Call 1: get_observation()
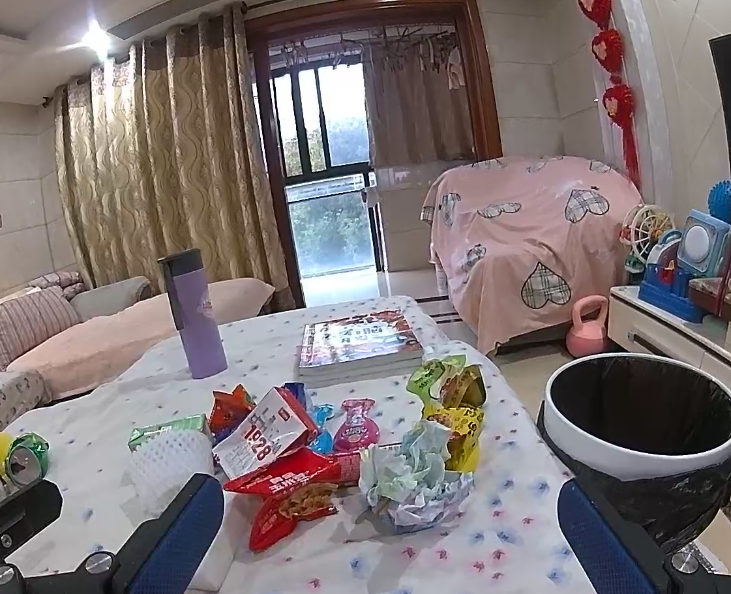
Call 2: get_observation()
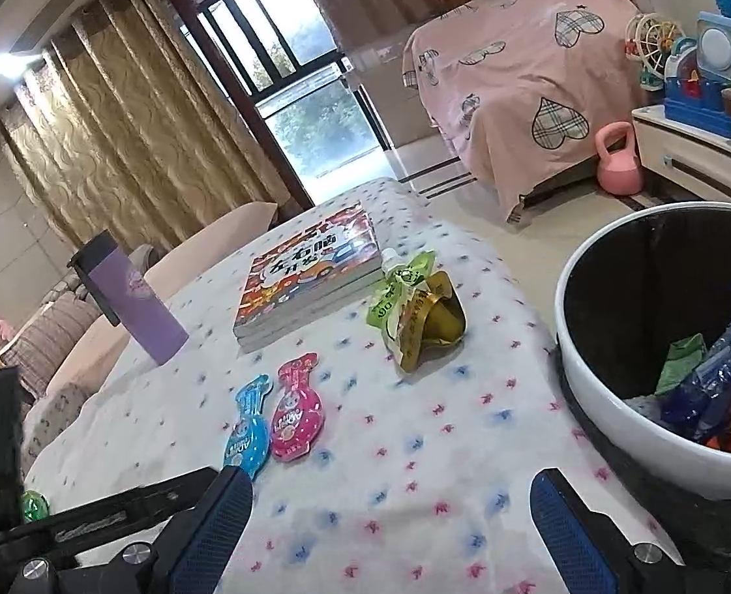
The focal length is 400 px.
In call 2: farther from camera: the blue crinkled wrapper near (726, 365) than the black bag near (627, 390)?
no
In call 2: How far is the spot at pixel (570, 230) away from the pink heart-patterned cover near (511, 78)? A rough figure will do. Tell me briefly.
It's about 591 millimeters.
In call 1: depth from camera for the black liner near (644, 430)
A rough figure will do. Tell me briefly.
Close to 356 millimeters.
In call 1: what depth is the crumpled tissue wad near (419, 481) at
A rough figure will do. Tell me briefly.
Roughly 229 millimeters.
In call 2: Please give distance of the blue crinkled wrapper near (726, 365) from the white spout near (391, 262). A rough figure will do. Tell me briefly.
That's roughly 269 millimeters.
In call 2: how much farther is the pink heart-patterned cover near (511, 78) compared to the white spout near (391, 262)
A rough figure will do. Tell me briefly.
The pink heart-patterned cover near (511, 78) sits 861 millimeters further back.
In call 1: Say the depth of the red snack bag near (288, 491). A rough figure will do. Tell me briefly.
It's roughly 247 millimeters from the lens.
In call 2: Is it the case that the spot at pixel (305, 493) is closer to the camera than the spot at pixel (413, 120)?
yes
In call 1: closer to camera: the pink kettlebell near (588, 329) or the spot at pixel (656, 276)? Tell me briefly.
That would be the spot at pixel (656, 276).
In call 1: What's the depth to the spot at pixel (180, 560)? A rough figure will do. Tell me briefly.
Estimated at 73 millimeters.
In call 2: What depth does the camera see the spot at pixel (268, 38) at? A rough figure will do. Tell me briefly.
Approximately 3026 millimeters.
